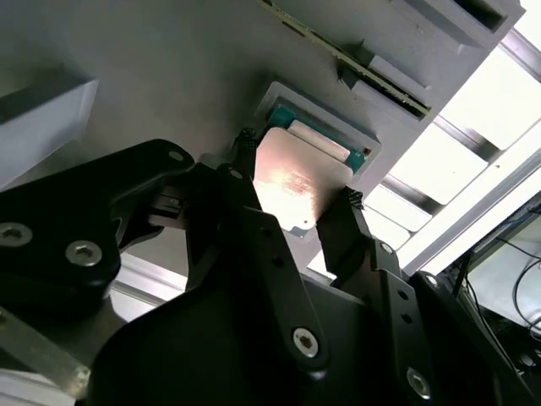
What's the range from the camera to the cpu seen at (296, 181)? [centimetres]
approximately 14.5 centimetres
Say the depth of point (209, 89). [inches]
approximately 5.9 inches
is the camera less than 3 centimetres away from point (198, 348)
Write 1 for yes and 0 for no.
0
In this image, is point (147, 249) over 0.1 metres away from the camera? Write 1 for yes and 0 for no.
1
